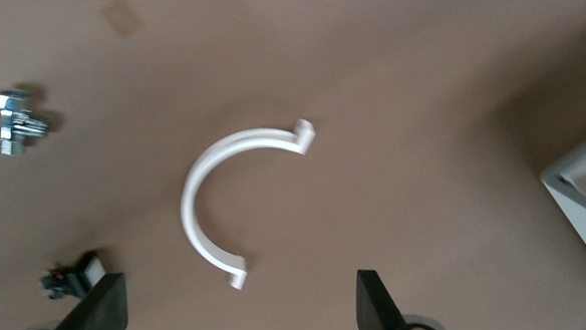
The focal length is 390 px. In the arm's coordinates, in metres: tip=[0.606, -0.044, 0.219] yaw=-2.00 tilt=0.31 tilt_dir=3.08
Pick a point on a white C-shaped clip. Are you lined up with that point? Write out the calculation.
White C-shaped clip: at (297, 141)
Spot straight below the gripper: (229, 111)
Offset right in the picture ≈ 0.064 m
Offset up in the picture ≈ -0.029 m
Picture right, in the arm's axes = (cos(yaw), sin(yaw)) = (cos(-2.00), sin(-2.00)) = (-0.416, -0.909)
Picture up, in the arm's axes = (-sin(yaw), cos(yaw)) = (0.909, -0.416)
Move = offset right × picture right + offset up × picture up = 0.064 × (-0.416, -0.909) + (-0.029) × (0.909, -0.416) = (-0.053, -0.046) m
Target = tip + move = (0.606, -0.044) + (-0.053, -0.046) = (0.553, -0.090) m
Length of the move = √((-0.053)² + (-0.046)²) = 0.070 m
Lined up (within 0.02 m)? 0.070 ≥ 0.02, so no
